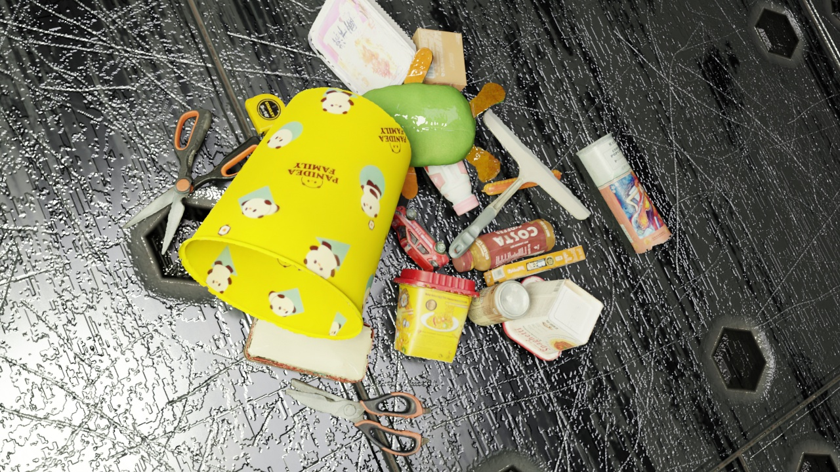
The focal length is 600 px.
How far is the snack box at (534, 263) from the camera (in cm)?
98.9
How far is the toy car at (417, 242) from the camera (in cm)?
94.5
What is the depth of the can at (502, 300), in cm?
92.9
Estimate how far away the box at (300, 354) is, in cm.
84.5
